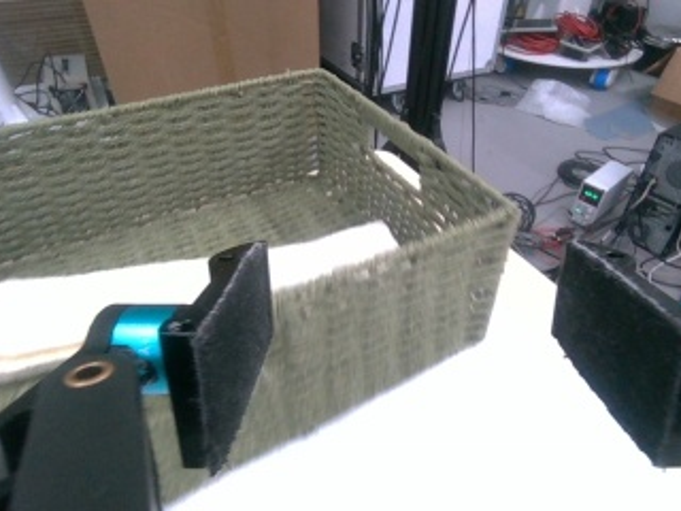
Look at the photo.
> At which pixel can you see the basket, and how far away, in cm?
(181, 171), 42.3cm
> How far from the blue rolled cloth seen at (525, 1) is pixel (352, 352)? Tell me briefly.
This photo doesn't show any blue rolled cloth.
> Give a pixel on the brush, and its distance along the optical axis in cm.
I can't tell, because I don't see any brush.
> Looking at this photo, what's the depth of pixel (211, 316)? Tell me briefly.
It's 7.5cm away.
